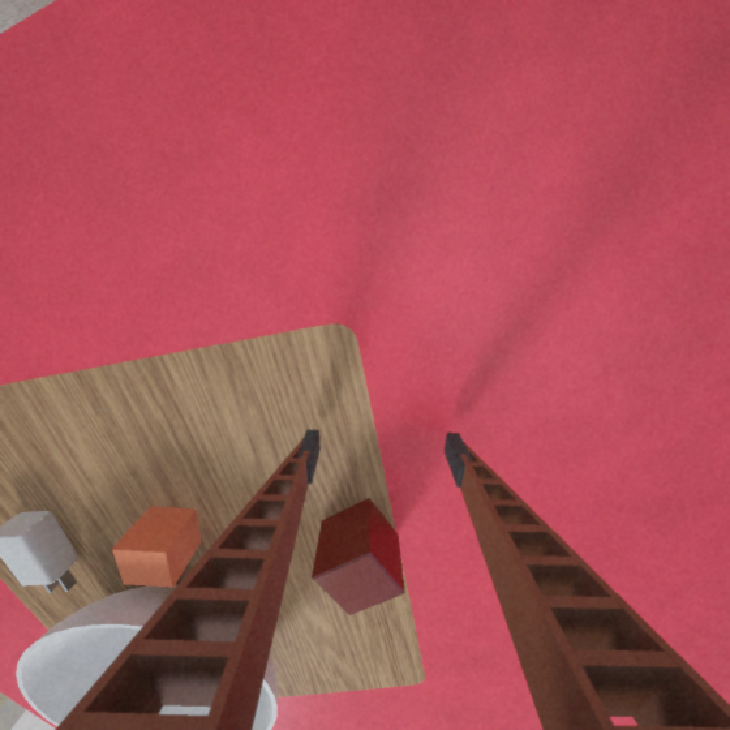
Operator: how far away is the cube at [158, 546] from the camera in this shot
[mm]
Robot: about 157 millimeters
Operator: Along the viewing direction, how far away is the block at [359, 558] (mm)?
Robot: about 144 millimeters
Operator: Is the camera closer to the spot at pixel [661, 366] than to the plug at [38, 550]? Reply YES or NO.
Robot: YES
